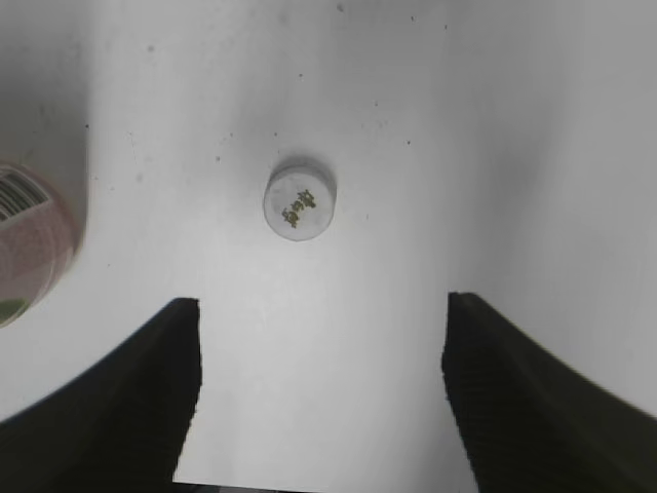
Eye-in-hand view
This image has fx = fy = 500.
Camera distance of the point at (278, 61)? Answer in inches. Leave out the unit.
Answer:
7.7
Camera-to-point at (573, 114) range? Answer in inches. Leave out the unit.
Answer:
8.0
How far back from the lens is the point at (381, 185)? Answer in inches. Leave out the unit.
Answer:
8.3
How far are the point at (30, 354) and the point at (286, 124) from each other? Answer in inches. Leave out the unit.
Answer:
6.2
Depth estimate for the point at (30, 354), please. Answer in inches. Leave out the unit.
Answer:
9.2
